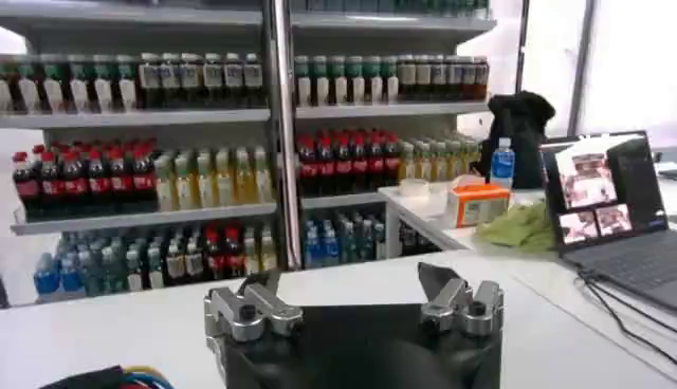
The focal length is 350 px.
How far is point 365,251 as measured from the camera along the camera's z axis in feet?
5.037

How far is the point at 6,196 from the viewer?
1.696 meters

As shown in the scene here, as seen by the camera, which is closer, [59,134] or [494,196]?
[494,196]

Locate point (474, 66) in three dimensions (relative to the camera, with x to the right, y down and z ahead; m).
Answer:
(0.567, -0.581, 1.500)

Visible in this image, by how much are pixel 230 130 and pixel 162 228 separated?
528 millimetres

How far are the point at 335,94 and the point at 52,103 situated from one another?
38.58 inches

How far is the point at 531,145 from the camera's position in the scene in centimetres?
125.3

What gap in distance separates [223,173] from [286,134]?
12.23 inches

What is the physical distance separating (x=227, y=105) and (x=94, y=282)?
82.2 cm

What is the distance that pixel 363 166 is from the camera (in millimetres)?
1455

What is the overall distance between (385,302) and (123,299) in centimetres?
44.1

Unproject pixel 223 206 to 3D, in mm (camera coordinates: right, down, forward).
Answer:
(-459, 22, 1348)

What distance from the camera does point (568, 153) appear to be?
747 mm

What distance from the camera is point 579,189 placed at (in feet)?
2.434

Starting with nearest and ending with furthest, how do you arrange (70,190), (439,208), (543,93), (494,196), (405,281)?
(405,281)
(494,196)
(439,208)
(70,190)
(543,93)

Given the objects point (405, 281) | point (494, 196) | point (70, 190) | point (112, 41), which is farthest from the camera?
point (112, 41)

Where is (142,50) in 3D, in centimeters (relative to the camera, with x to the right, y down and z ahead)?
(-83.4, -62.7, 144.3)

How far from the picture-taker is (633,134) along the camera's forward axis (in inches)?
32.62

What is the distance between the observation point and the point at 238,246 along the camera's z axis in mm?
1387

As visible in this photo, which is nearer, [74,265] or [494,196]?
[494,196]

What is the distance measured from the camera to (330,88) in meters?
1.397

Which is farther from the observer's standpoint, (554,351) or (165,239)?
(165,239)

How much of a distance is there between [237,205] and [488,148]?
3.222ft
